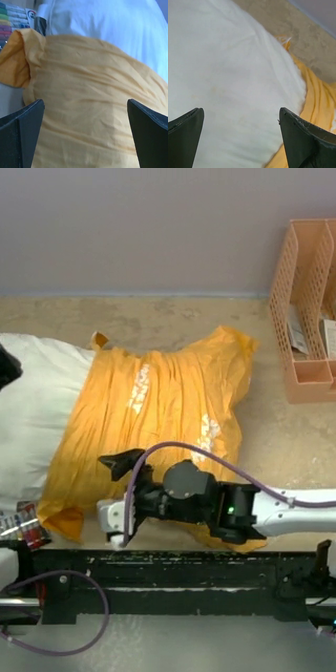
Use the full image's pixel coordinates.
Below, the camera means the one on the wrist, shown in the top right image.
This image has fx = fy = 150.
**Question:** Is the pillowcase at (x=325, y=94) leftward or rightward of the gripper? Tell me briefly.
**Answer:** For alignment with the pillowcase at (x=325, y=94), the direction of travel is right.

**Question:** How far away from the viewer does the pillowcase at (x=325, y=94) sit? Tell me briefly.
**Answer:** The pillowcase at (x=325, y=94) sits 34.3 cm from the camera.

